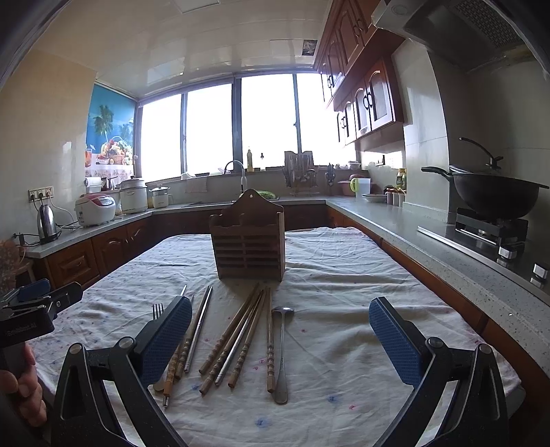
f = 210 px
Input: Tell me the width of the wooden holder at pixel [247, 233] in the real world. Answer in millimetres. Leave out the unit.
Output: 149
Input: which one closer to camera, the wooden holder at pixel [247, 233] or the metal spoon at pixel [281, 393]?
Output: metal spoon
